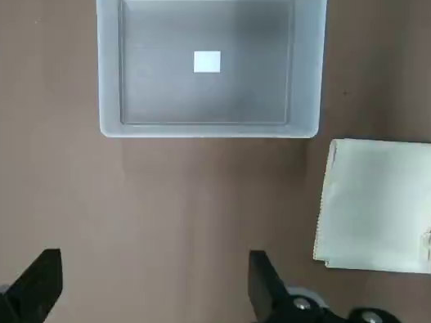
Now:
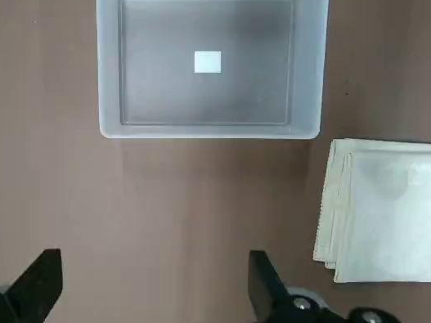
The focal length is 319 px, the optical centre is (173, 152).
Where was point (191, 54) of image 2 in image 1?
[191, 54]
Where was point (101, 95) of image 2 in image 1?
[102, 94]
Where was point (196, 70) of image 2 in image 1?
[196, 70]
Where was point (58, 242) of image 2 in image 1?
[58, 242]
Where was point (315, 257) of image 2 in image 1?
[315, 257]
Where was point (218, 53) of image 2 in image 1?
[218, 53]
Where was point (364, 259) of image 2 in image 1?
[363, 258]
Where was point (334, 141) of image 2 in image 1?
[333, 140]
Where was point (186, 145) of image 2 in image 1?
[186, 145]
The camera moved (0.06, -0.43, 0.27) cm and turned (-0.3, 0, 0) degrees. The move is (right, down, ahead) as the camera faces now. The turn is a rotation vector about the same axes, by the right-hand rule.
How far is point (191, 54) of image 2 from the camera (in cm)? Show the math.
Same point in image 1: (191, 54)
Lens distortion: small
With the camera's turn undone = (191, 54) rotated by (0.3, 0, 0) degrees = (191, 52)
Parallax in y = 52 − 54 = -2 px, too small to triangulate
Depth by eye ≈ 54.9 cm
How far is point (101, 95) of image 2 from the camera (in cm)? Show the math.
Same point in image 1: (102, 94)
Lens distortion: small
With the camera's turn undone = (102, 94) rotated by (0.3, 0, 0) degrees = (102, 92)
Parallax in y = 92 − 95 = -3 px, too small to triangulate
Depth by eye ≈ 46.3 cm
